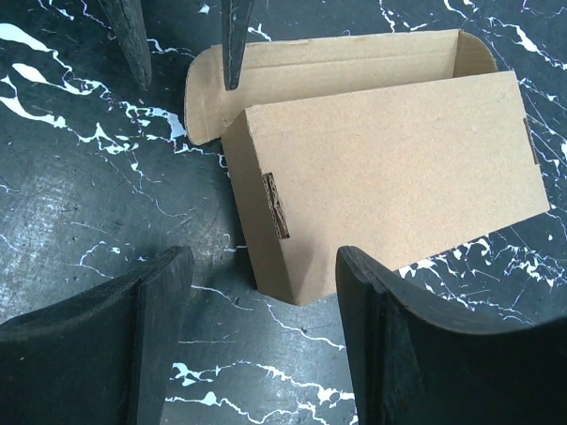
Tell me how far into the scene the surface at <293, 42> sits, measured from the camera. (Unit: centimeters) It's roughly 20.6 cm from the lens.
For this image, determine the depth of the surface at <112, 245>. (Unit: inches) Roughly 7.3 in from the viewpoint.
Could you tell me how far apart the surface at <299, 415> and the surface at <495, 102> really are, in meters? Estimated: 0.218 m.
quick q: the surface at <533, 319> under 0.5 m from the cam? yes
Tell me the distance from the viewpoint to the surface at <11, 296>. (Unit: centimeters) 16.8 cm or so.
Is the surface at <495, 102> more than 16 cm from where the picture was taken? yes
